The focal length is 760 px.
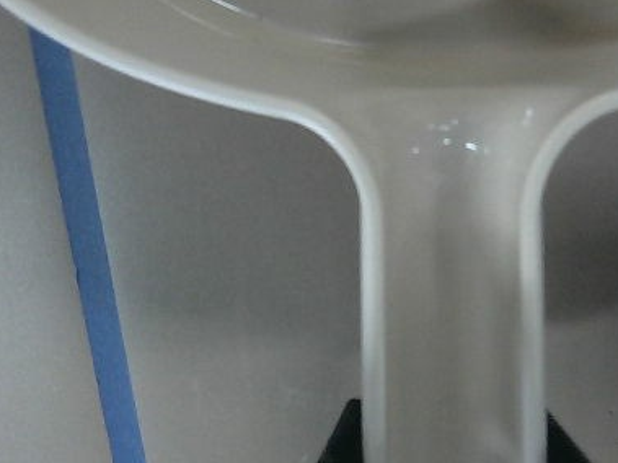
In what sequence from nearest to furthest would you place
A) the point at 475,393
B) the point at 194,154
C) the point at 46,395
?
the point at 475,393, the point at 194,154, the point at 46,395

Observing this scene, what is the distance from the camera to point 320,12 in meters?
0.182

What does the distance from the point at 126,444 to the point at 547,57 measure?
6.02 inches

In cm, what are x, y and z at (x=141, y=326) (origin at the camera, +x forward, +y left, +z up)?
(21.1, 4.5, -2.6)

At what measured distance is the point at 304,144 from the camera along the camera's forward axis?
0.632 feet

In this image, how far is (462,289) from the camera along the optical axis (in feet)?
0.478

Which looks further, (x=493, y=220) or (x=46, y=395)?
(x=46, y=395)

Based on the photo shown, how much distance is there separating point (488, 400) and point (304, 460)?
8.4cm

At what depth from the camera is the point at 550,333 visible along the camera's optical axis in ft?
0.636

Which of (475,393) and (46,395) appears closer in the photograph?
(475,393)

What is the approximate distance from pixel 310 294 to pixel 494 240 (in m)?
0.069

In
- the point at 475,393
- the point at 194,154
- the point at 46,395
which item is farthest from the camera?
the point at 46,395

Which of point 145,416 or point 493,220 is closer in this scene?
point 493,220

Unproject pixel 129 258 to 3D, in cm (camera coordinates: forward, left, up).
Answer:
(20.7, 4.7, -0.7)

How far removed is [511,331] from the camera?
0.467 feet

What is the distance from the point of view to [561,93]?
0.141 metres

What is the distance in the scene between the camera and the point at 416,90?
15.4 cm

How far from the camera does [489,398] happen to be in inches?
5.59

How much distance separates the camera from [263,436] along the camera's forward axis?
0.212m

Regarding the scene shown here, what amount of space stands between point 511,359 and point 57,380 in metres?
0.133

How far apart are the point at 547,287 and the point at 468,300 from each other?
0.055 meters

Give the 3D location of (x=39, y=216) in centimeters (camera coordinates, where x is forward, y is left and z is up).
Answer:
(20.9, 7.0, 0.4)

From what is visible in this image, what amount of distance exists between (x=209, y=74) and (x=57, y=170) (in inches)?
3.02
